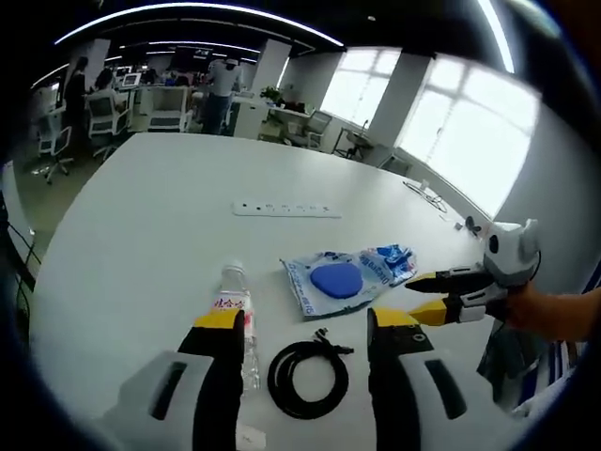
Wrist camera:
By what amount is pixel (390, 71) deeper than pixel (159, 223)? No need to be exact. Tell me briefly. Something like 2.2m.
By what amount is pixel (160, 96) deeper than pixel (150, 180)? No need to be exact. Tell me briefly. Something like 1.1m.
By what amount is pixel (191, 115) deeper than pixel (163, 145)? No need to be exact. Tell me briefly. Something like 1.3m.
